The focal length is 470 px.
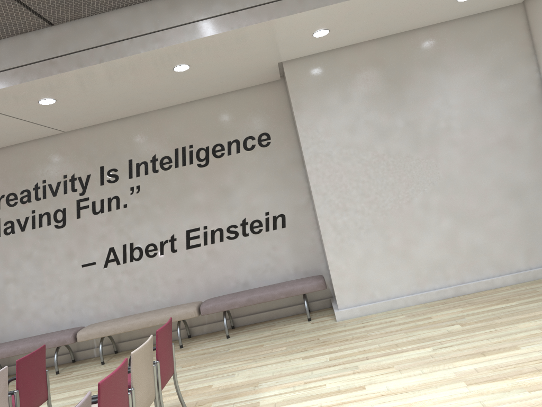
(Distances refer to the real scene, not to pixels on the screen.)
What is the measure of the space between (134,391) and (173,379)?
1.02 m

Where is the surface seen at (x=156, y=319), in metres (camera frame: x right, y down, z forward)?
(-1.62, 1.64, 6.68)

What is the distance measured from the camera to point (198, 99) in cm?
713

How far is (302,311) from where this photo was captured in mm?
7063

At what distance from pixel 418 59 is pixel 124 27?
12.1 feet

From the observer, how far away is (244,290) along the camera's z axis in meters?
6.94

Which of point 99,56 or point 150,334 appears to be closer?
point 99,56

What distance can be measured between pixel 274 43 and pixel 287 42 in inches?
6.2

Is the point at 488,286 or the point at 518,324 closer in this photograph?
the point at 518,324

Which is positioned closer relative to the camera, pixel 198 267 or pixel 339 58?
pixel 339 58

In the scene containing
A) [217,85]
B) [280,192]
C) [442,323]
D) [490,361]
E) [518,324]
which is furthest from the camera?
[280,192]

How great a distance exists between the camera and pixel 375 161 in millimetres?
6193

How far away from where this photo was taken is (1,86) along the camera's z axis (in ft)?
16.1

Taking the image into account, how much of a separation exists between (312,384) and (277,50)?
12.4 ft

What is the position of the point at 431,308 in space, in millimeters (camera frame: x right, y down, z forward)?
(1991, 1294, 5836)

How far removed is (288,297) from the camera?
6556mm

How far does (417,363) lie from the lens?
13.9ft

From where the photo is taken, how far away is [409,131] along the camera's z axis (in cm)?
616

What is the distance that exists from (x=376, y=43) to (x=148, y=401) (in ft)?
16.5

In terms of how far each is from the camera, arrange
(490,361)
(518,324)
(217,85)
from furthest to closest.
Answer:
(217,85)
(518,324)
(490,361)

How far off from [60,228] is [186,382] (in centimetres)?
361

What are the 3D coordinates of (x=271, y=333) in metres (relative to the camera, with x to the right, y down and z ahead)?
(0.00, 1.75, 6.34)

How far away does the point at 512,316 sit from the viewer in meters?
4.88
